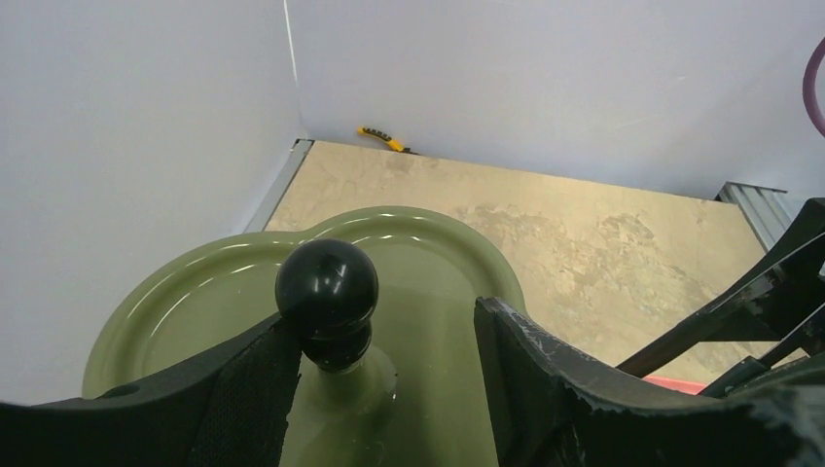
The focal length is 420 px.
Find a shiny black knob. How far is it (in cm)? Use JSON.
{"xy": [328, 277], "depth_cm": 11.1}
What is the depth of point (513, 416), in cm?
10.3
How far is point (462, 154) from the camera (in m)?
0.731
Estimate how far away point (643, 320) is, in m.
0.501
